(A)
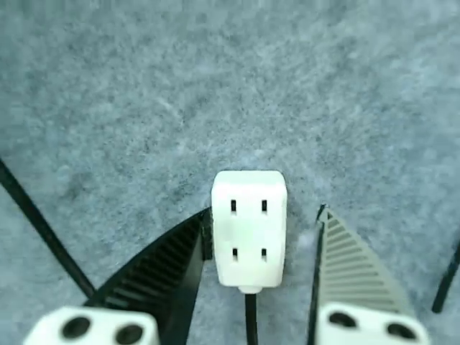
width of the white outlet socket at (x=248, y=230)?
roughly 0.029 metres
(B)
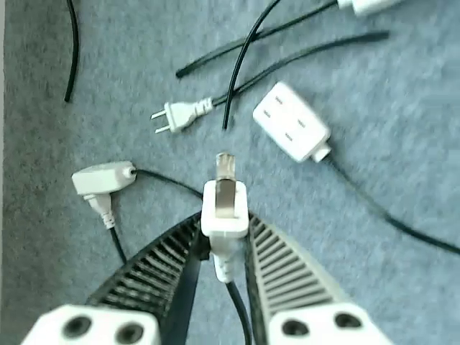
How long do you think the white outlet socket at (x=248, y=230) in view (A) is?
roughly 0.056 metres
